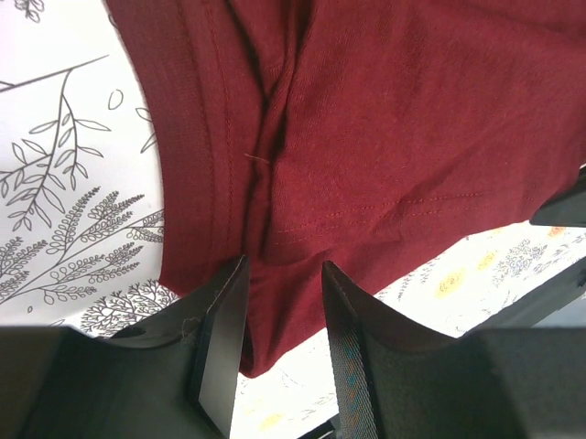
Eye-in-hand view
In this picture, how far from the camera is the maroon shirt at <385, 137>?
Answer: 0.146 m
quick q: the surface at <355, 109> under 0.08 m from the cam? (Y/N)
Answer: N
